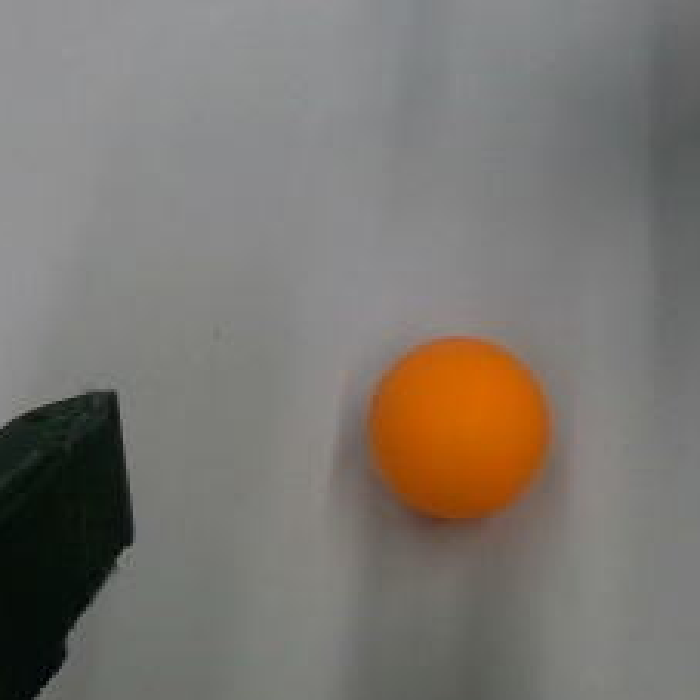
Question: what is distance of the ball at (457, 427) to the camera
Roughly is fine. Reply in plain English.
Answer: 131 millimeters from the camera.

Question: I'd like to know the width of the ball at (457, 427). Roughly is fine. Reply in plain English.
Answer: 38 millimeters wide.

